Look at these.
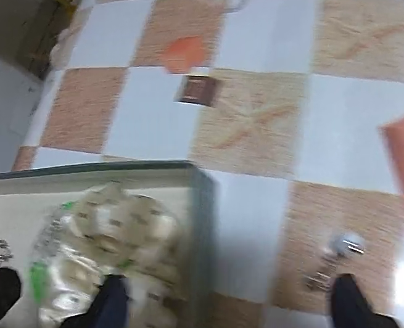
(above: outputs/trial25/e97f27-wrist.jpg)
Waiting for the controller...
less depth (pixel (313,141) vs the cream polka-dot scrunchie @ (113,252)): the cream polka-dot scrunchie @ (113,252)
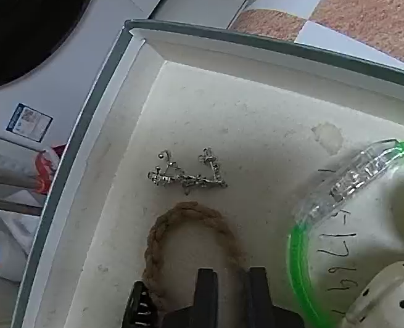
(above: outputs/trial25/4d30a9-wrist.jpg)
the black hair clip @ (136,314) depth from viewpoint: 5.6 inches
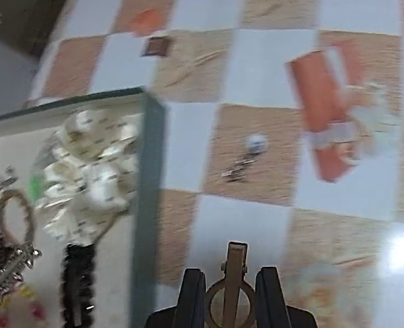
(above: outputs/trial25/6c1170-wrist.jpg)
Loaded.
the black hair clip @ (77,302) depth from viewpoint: 10.1 inches
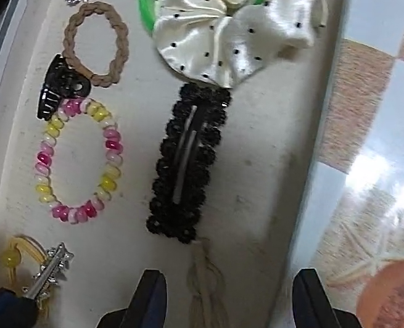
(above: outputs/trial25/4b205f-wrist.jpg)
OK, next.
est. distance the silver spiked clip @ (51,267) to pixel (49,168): 2.4 inches
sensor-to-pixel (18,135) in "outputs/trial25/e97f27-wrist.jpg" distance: 38.2 inches
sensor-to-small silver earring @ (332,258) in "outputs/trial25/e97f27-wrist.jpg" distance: 6.9 inches
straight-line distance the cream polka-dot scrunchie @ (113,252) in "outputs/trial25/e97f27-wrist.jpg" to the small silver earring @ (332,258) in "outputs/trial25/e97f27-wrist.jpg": 4.2 inches
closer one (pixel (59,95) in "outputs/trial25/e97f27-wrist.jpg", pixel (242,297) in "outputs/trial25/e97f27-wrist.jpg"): pixel (242,297) in "outputs/trial25/e97f27-wrist.jpg"
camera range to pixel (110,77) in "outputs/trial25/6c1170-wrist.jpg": 12.5 inches
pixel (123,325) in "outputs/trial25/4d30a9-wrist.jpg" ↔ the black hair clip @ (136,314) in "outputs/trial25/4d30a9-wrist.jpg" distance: 0.3 inches
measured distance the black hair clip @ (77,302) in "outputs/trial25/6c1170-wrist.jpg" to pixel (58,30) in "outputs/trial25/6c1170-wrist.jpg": 10.8 inches
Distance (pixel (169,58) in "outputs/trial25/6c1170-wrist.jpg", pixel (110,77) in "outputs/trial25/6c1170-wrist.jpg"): 2.2 inches
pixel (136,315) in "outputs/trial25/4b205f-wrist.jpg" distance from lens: 3.7 inches
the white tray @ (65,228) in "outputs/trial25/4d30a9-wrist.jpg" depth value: 6.3 inches
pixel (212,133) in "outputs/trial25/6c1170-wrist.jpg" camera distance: 10.5 inches
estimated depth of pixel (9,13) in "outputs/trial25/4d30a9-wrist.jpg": 24.1 inches
